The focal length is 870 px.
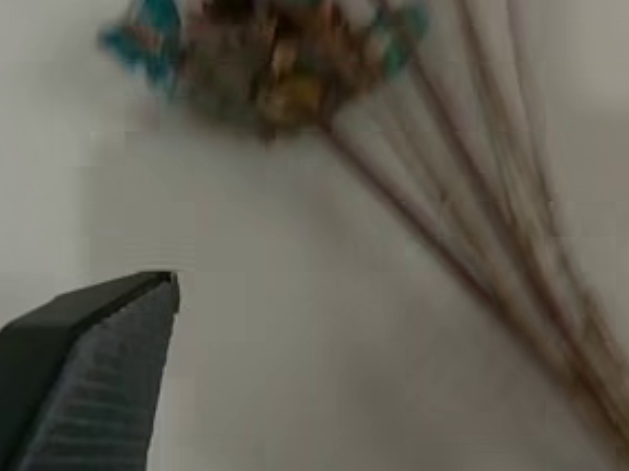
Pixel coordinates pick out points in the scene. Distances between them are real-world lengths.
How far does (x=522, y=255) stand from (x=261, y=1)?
0.057m

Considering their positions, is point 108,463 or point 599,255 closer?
point 108,463

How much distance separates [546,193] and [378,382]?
4.0 centimetres

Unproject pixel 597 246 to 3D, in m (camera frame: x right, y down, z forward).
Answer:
(0.043, 0.002, 0.130)

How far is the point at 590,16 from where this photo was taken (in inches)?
5.28

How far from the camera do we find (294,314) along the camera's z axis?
142 millimetres

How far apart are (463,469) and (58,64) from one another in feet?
0.318

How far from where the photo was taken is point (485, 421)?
0.132 metres

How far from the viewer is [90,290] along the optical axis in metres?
0.094

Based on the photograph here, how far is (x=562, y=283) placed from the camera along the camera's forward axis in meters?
0.131

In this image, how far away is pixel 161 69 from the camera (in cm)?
14.7

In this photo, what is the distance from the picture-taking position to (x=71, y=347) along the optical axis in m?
0.077

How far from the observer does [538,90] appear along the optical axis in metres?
0.136

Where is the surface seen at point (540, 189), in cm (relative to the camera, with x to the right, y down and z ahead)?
(3.5, -0.7, 13.4)

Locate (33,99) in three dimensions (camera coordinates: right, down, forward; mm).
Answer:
(-48, -24, 156)

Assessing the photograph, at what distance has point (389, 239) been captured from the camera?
0.139m

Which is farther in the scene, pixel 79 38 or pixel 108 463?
pixel 79 38

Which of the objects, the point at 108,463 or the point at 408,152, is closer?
the point at 108,463

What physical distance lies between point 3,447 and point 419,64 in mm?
95

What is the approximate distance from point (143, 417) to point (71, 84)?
0.079 metres

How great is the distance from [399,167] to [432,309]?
0.077ft
